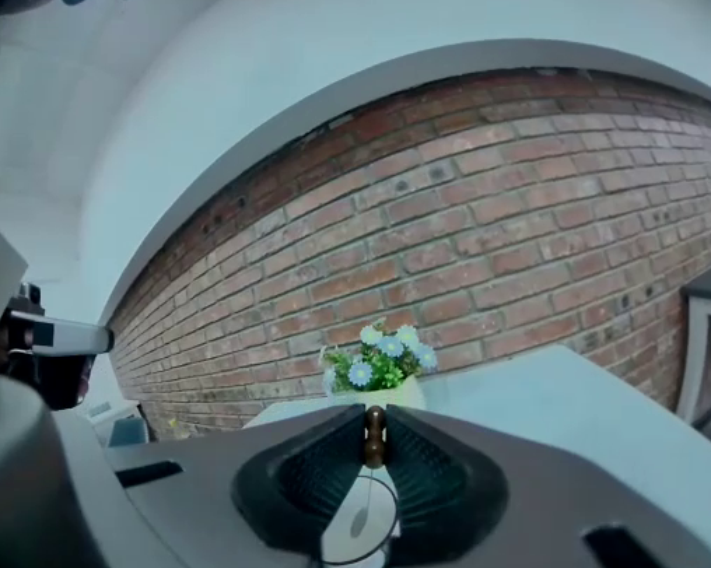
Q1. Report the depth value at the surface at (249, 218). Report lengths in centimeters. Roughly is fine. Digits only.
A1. 60

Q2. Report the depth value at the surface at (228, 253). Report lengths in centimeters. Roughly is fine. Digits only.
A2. 63

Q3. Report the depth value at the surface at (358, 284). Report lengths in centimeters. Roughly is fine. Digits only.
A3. 49

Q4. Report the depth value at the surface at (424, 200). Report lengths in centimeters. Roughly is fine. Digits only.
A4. 44

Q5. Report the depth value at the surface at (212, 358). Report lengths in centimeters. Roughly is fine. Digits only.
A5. 69

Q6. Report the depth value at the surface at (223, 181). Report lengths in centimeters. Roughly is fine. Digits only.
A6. 55

